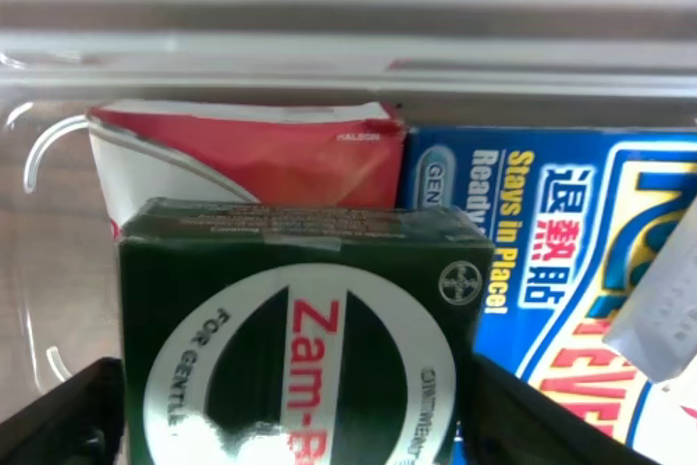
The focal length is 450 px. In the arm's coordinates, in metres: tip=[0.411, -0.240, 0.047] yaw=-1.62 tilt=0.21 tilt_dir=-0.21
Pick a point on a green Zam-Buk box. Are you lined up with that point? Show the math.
Green Zam-Buk box: at (301, 308)
Going straight down, the gripper lands at: (277, 379)
Offset right in the image ~ 0.004 m
Offset up in the image ~ 0.022 m
Image right, in the arm's axes = (cos(yaw), sin(yaw)) = (cos(-1.62), sin(-1.62)) = (-0.049, -0.999)
Image up, in the arm's axes = (-sin(yaw), cos(yaw)) = (0.999, -0.049)
Move = offset right * image right + offset up * image up = 0.004 * (-0.049, -0.999) + 0.022 * (0.999, -0.049) = (0.022, -0.005) m
Goal = tip + move = (0.411, -0.240) + (0.022, -0.005) = (0.433, -0.245) m
Length of the move = sqrt(0.022**2 + (-0.005)**2) = 0.023 m
Lined up (within 0.02 m)? 0.023 >= 0.02, so no
